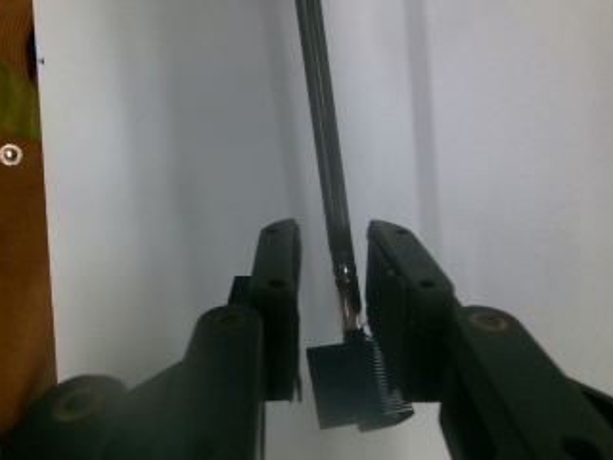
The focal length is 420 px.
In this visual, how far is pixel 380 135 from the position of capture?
0.486ft

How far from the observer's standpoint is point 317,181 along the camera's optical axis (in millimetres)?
151

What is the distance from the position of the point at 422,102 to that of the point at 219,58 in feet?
0.24

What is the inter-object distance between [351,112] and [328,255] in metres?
0.05

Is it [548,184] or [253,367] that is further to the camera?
[548,184]

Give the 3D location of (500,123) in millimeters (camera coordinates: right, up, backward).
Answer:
(67, 37, -144)

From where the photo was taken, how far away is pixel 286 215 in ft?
0.50

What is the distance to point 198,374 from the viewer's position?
0.192 ft

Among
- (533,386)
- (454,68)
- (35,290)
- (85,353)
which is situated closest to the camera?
(533,386)

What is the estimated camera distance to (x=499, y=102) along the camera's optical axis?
0.14 m

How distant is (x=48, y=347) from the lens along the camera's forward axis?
22.3 cm

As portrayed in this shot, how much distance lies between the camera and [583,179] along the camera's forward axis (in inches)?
5.65

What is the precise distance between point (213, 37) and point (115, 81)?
0.04 m

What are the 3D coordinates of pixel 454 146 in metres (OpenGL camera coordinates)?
(0.052, 0.029, -0.146)

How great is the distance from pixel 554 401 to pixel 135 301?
0.482ft

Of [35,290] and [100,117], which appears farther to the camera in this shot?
[35,290]

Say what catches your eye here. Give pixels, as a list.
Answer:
- rod [322,135]

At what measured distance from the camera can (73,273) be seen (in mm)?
162
